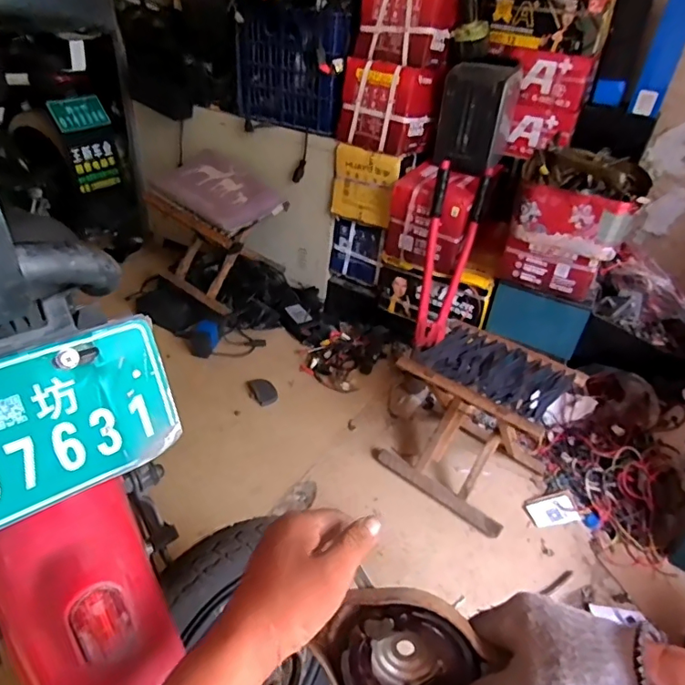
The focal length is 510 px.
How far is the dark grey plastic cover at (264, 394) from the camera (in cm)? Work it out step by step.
Edges: (248, 392), (277, 392)
Actual size ≈ 7.7 cm
Apparent size = 277 - 248 = 29 px
Distance from the camera = focal length × actual size / apparent size = 510 × 7.7 / 29 = 135.4 cm
